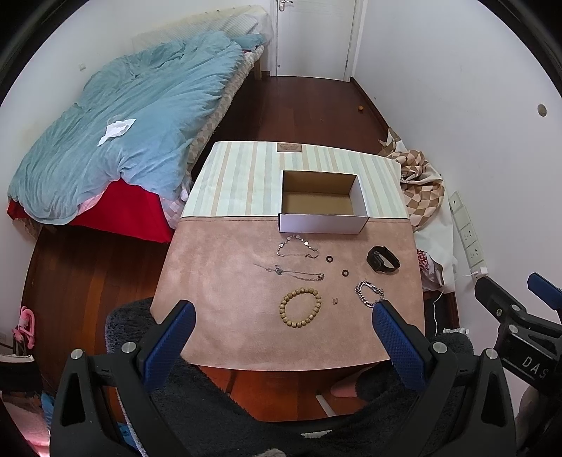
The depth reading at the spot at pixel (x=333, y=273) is 0.421 m.
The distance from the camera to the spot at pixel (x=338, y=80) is 2.008 m.
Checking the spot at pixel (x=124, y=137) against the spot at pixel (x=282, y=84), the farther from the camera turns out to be the spot at pixel (x=282, y=84).
